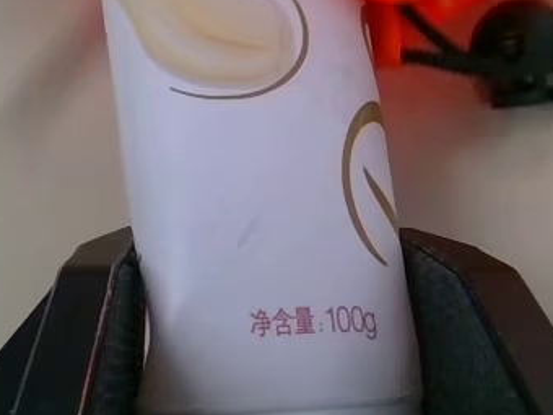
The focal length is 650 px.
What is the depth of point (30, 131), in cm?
14.4
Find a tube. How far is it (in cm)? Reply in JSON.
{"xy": [244, 231], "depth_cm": 8.1}
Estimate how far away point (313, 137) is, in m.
0.086
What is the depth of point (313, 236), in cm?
8.0
